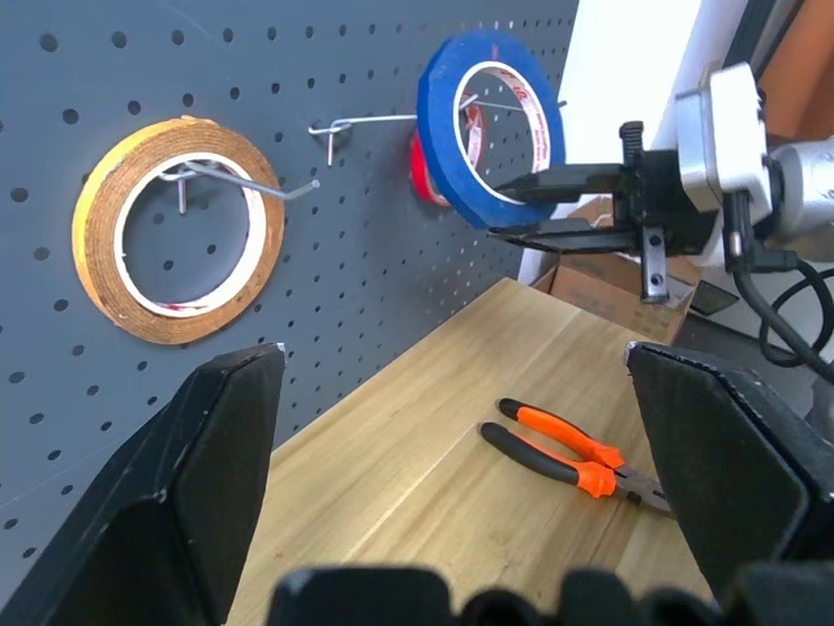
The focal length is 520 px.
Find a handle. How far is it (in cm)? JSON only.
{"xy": [534, 417], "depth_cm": 41.1}
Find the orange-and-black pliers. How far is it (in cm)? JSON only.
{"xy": [603, 475], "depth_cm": 36.4}
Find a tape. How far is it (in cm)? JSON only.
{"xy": [160, 146], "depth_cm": 20.8}
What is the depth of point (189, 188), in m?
0.232
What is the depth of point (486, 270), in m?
0.552
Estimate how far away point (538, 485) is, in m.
0.369
